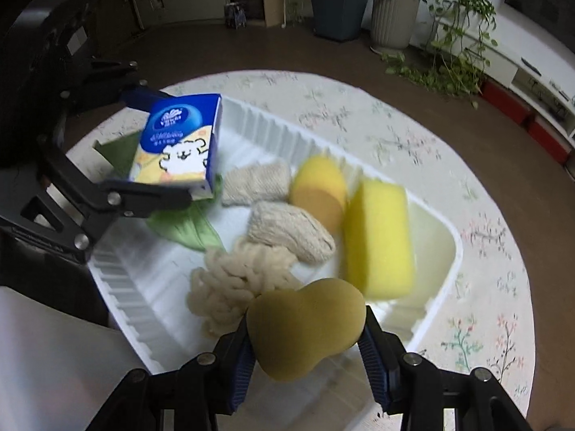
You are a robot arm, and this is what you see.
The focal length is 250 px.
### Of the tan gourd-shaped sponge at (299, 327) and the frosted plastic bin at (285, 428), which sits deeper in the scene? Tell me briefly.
The frosted plastic bin is farther.

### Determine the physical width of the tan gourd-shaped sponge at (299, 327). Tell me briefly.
My estimate is 0.030 metres.

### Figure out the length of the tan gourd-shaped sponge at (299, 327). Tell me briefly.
Around 0.046 metres, longest side.

